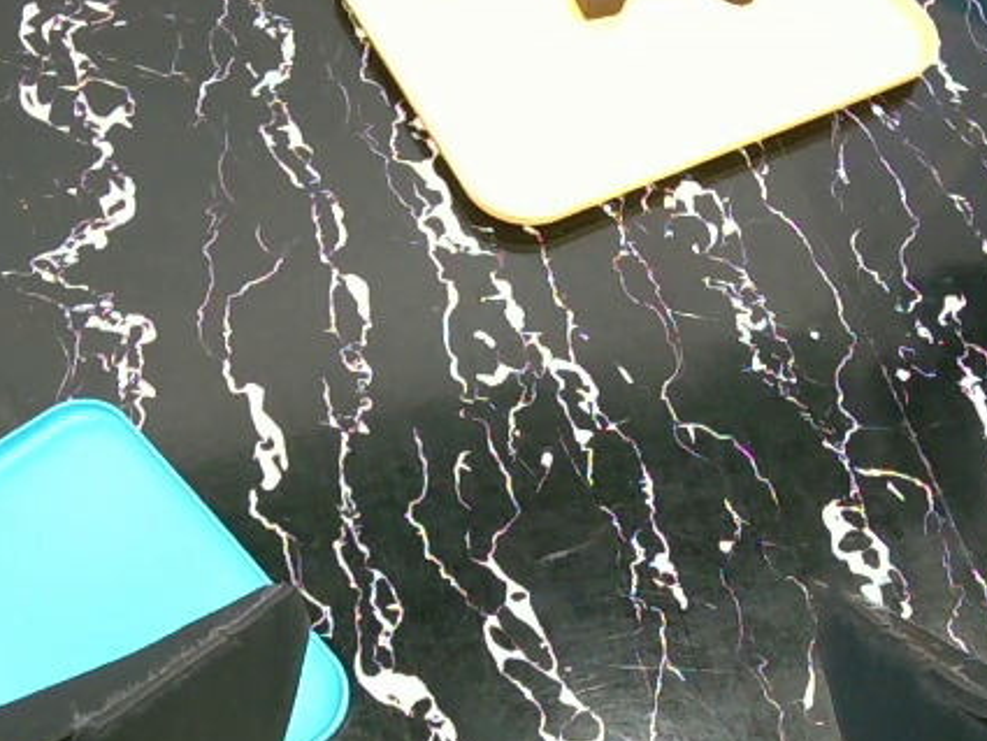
<question>Imagine wiping the image blank with a sideways stroke beginning at the right border. Does the blue lid vanish ahead of the centre point?
A. yes
B. no</question>
<answer>B</answer>
<question>To approach the blue lid from its side facing away from the gripper, should you come in from the right or left, in the camera's view?
A. left
B. right</question>
<answer>A</answer>
